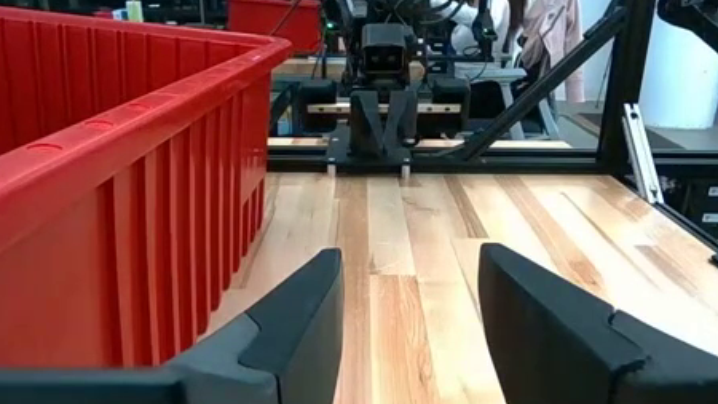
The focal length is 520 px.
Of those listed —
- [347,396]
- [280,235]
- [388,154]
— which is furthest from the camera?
[388,154]

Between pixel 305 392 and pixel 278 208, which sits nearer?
pixel 305 392

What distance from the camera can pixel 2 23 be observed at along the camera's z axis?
55.6 centimetres

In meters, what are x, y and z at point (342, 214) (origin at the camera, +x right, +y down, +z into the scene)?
(-0.021, 0.015, 0.647)

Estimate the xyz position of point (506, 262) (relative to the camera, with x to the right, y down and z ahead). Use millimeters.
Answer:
(27, 11, 95)

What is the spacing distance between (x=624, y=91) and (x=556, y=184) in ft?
0.534

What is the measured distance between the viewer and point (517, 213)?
2.140ft

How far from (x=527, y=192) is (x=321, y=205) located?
0.948 feet

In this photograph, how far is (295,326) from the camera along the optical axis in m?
0.070

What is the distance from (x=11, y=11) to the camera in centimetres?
56.8

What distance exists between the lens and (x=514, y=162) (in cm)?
79.6

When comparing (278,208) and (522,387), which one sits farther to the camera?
(278,208)

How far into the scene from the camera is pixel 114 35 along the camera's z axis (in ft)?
1.817

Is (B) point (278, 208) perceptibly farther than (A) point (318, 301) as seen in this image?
Yes

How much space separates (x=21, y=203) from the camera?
0.128 m

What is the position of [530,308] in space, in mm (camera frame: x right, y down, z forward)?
(27, 17, 80)

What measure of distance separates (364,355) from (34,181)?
30.3cm

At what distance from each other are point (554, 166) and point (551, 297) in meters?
0.772

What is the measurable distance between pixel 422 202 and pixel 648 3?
0.411 metres

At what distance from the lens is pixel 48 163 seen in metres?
0.138

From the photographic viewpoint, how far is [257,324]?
0.072 m

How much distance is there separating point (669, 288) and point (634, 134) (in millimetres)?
307

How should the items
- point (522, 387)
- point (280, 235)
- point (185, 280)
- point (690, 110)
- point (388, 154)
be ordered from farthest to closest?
point (690, 110) → point (388, 154) → point (280, 235) → point (185, 280) → point (522, 387)
